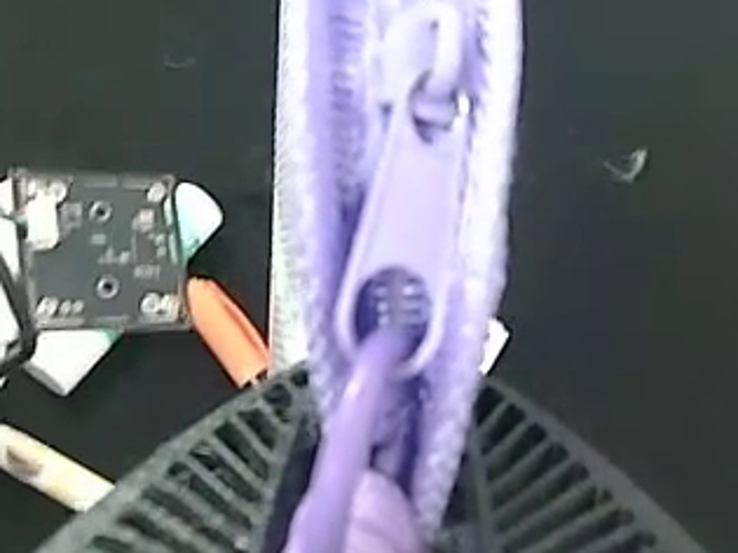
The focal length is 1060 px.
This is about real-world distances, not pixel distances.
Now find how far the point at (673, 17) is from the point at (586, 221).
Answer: 12.0 cm.
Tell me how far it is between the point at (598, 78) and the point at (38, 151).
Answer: 23.1 cm.
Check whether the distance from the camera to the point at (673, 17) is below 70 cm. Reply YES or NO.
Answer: YES.
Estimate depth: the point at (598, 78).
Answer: 45.4 cm.
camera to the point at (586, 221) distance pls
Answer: 42.7 cm.
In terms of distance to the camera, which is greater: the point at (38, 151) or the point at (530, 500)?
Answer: The point at (38, 151).
